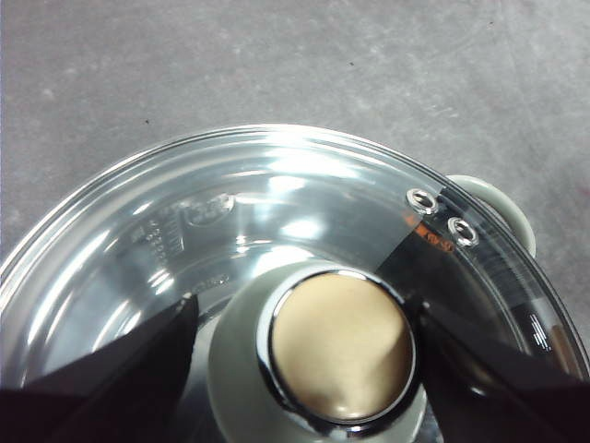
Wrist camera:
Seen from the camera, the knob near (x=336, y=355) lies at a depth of 0.111 metres.
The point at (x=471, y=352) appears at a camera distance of 0.093 metres.
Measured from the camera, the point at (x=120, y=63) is 0.399 metres away.
